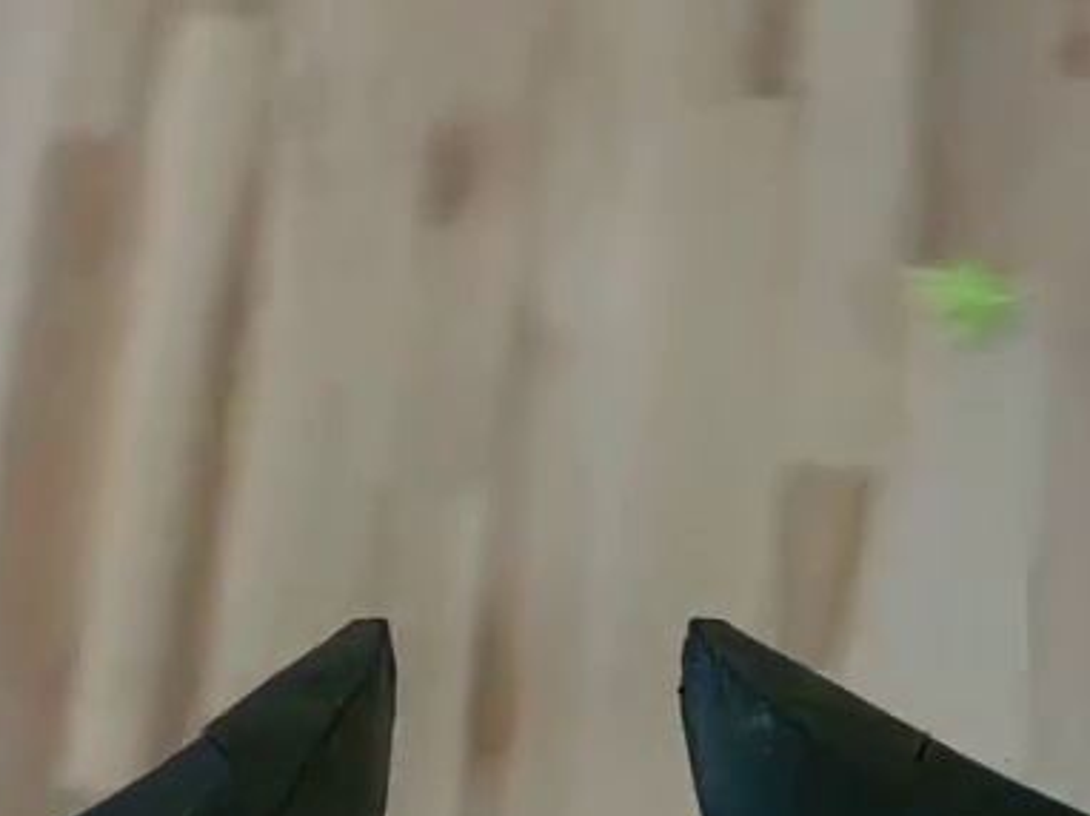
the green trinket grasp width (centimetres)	3.2
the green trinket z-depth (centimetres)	30.4
